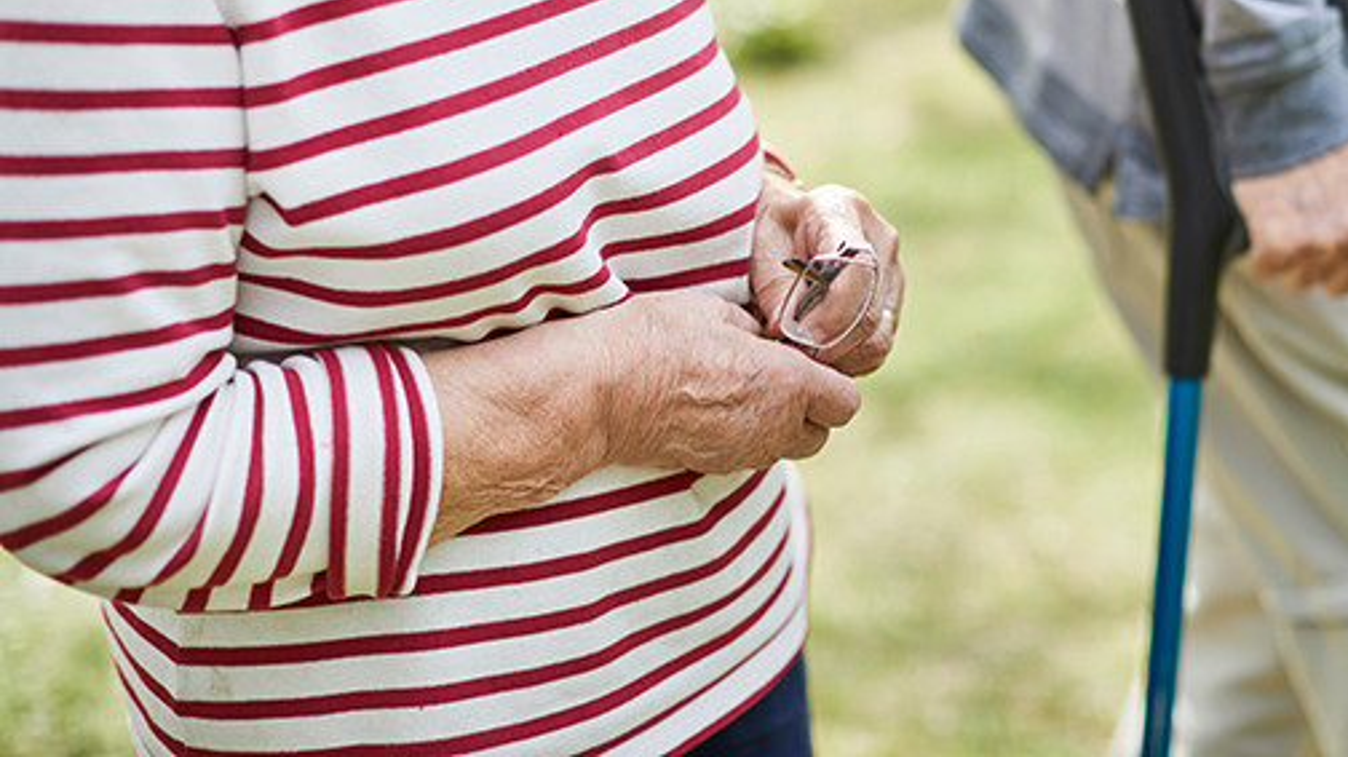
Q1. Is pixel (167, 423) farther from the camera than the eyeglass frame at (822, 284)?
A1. nope

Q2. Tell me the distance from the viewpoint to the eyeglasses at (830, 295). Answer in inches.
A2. It's 37.3 in away.

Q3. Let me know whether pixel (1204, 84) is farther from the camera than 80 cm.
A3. yep

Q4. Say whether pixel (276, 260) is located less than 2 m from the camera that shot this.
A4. yep

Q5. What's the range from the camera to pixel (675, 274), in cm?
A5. 94.2 cm from the camera.

